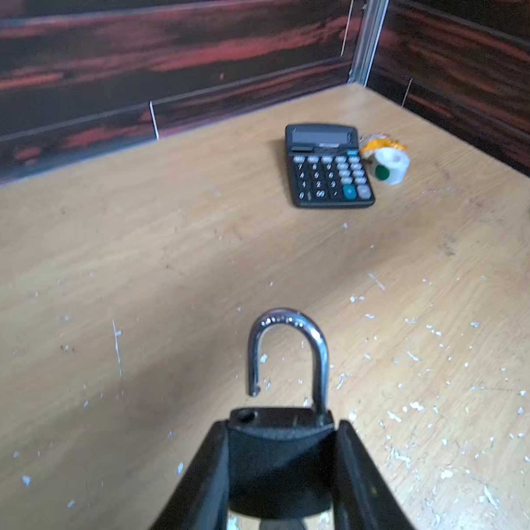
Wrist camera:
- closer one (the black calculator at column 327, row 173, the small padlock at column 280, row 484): small padlock
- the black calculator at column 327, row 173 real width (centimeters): 11.1
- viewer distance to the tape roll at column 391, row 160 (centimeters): 45.7
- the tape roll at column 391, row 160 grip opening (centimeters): 5.2
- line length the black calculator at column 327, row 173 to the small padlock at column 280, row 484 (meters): 0.403
